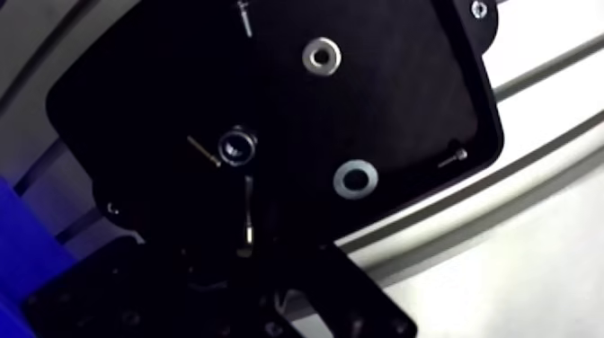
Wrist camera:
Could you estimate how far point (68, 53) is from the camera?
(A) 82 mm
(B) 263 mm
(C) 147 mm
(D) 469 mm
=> (C)
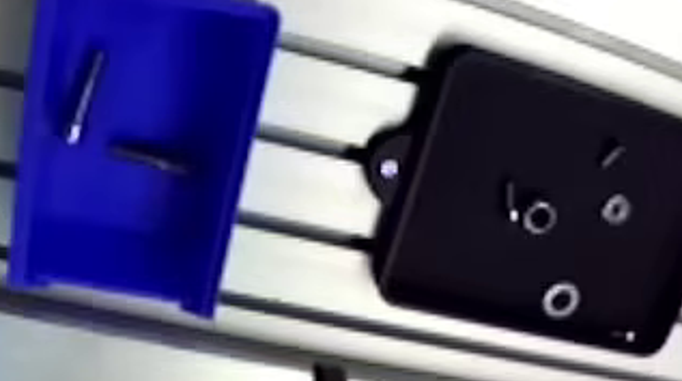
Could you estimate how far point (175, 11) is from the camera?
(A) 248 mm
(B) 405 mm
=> (B)
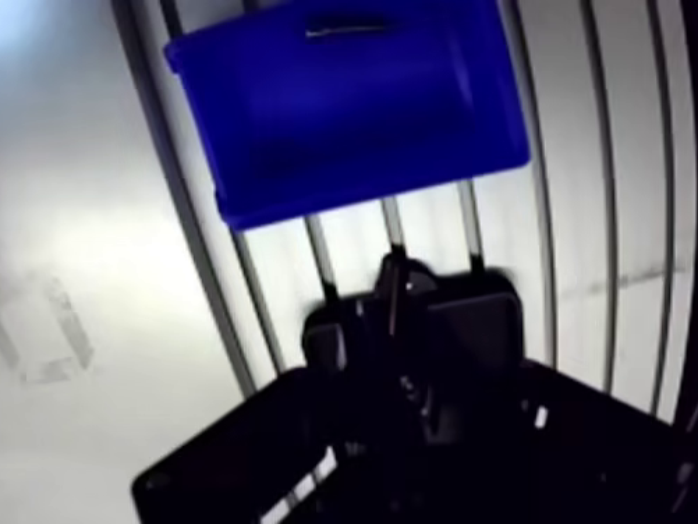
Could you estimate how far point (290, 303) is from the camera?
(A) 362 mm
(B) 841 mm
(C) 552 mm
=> (A)
